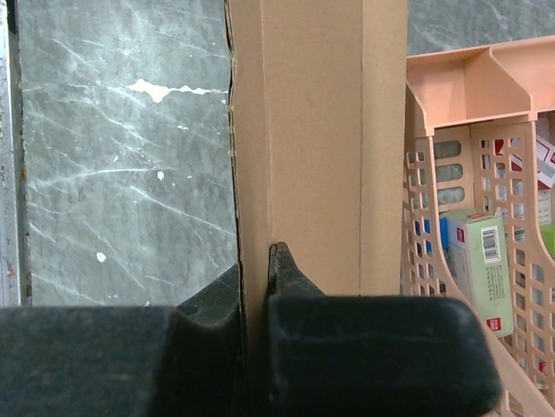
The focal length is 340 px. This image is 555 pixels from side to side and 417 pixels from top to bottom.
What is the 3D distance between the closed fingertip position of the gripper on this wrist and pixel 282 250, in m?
0.01

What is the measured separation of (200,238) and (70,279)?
0.14 metres

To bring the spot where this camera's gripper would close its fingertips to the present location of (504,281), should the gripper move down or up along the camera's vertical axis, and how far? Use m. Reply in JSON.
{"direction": "down", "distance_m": 0.051}

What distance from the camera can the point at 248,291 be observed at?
9.0cm

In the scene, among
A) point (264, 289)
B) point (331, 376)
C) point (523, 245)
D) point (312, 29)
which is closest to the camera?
point (331, 376)

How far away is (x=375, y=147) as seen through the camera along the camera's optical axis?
206 millimetres

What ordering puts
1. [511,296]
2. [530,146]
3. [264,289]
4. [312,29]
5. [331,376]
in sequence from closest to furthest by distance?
[331,376] → [264,289] → [312,29] → [530,146] → [511,296]

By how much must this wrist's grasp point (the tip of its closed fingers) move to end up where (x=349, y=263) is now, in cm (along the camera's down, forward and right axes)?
(1.9, 6.1, 4.3)

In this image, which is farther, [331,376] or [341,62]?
[341,62]

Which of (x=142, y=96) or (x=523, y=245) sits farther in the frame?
(x=142, y=96)

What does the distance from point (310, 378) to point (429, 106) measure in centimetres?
35.7

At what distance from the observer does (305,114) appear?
7.47 inches

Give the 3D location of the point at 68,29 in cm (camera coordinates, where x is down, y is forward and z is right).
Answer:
(-16.6, 31.9, -20.4)

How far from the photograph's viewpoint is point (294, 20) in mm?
181

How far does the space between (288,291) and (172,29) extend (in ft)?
1.04

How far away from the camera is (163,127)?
1.096ft

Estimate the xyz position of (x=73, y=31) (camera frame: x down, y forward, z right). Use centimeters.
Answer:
(-16.5, 31.9, -20.0)

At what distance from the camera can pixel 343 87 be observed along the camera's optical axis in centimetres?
19.3

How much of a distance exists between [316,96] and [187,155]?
0.617 feet

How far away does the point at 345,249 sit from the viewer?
208mm

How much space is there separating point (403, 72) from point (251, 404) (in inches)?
7.70

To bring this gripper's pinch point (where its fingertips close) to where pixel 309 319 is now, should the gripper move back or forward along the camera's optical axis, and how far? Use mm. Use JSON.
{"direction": "back", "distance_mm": 117}

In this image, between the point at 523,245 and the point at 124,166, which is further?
the point at 124,166

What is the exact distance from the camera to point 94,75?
32.5cm

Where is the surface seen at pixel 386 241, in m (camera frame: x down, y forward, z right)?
(0.023, 0.216, 0.065)

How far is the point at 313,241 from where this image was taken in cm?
20.0

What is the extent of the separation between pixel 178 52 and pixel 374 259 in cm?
26.4
